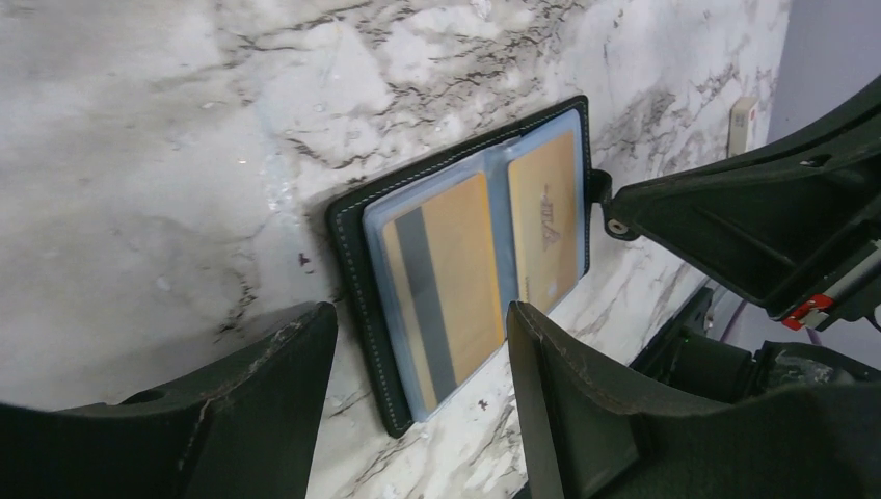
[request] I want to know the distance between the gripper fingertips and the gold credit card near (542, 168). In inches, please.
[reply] The gold credit card near (542, 168) is 3.7 in away.
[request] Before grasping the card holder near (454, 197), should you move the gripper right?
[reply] Yes.
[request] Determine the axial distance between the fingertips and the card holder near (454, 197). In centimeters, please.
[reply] 4.3 cm more.
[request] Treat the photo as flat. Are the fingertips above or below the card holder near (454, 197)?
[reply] The fingertips appear below the card holder near (454, 197) in the photo.
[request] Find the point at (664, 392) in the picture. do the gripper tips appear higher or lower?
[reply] The gripper tips are higher in the picture.
